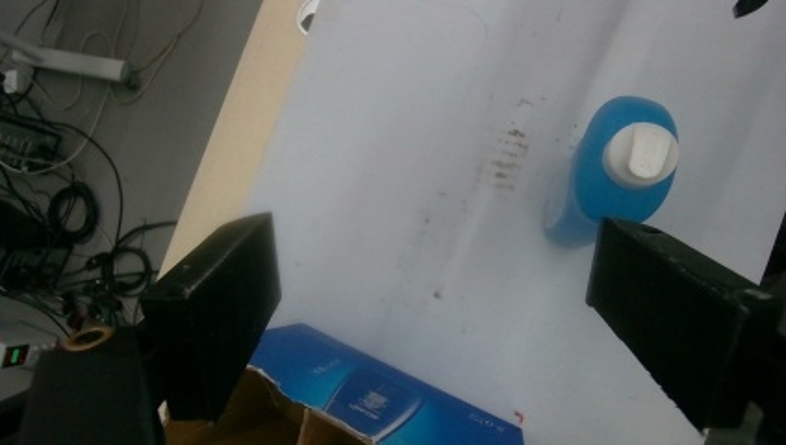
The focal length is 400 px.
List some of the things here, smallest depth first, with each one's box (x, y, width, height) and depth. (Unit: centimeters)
1. blue plastic bottle: [545, 96, 133, 151]; 20.5 cm
2. blue cardboard box: [250, 324, 275, 121]; 31.0 cm
3. white power strip: [0, 319, 57, 50]; 129.6 cm
4. black cable: [104, 247, 48, 50]; 132.0 cm
5. white power strip: [11, 48, 121, 35]; 133.0 cm
6. black cable: [48, 182, 50, 61]; 141.7 cm
7. black cable: [0, 165, 46, 61]; 144.8 cm

